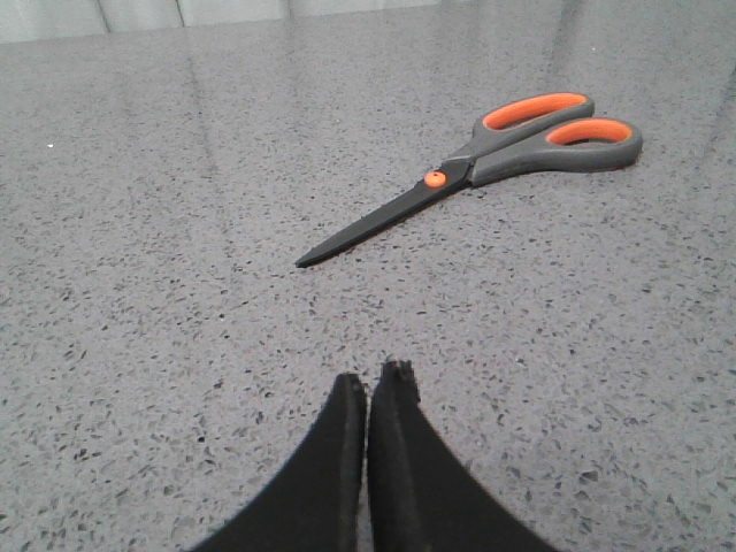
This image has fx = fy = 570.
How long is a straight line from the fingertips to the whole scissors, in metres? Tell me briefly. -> About 0.216 m straight-line.
